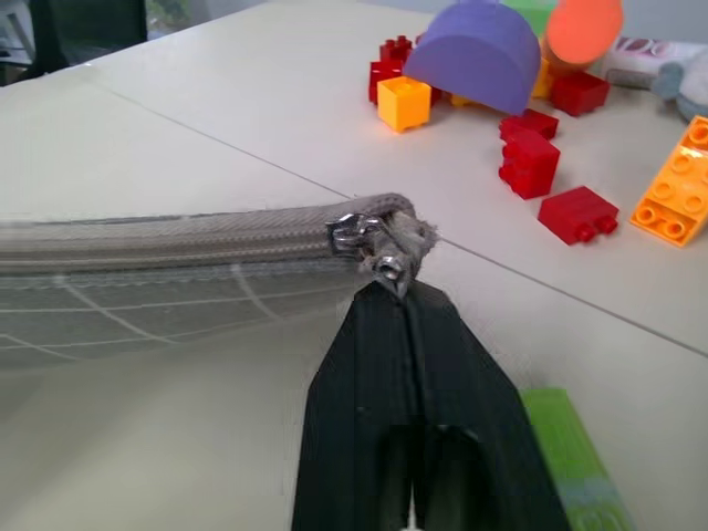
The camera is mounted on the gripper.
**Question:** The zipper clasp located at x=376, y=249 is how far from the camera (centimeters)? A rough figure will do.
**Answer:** approximately 8 centimeters

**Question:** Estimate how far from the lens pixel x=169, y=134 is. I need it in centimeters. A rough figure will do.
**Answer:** approximately 38 centimeters

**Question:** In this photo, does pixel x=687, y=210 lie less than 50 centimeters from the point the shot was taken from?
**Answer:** yes

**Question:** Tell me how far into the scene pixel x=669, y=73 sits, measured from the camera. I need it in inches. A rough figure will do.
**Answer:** approximately 13 inches

